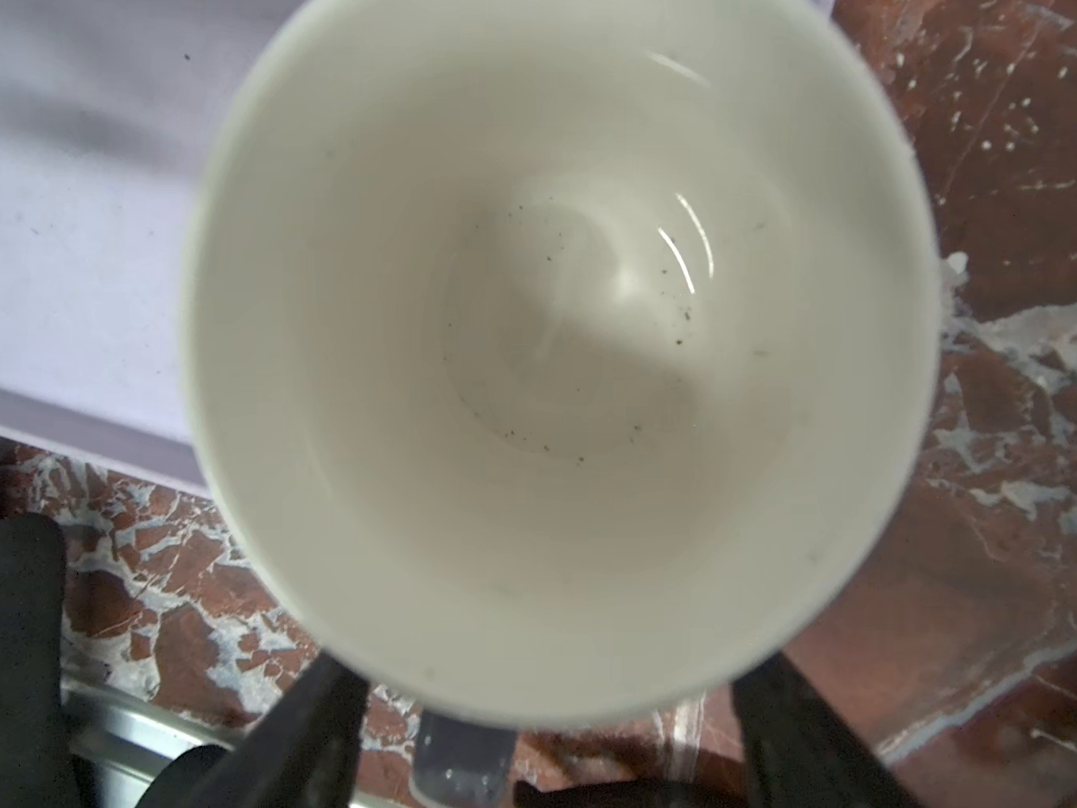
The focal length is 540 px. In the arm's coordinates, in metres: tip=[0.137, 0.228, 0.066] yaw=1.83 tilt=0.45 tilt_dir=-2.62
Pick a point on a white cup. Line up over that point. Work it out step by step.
White cup: pixel (565, 310)
Going straight down, the gripper lands at: (561, 531)
Gap right in the image: about 0.002 m
Gap up in the image: about 0.057 m
Image right, in the arm's axes = (cos(yaw), sin(yaw)) = (cos(1.83), sin(1.83)) = (-0.256, 0.967)
Image up, in the arm's axes = (-sin(yaw), cos(yaw)) = (-0.967, -0.256)
Move = gap right * image right + gap up * image up = 0.002 * (-0.256, 0.967) + 0.057 * (-0.967, -0.256) = (-0.056, -0.013) m
Goal = tip + move = (0.137, 0.228) + (-0.056, -0.013) = (0.081, 0.215) m
Length of the move = sqrt((-0.056)^2 + (-0.013)^2) = 0.057 m
Lined up before the move (within 0.02 m)? 0.057 >= 0.02, so no
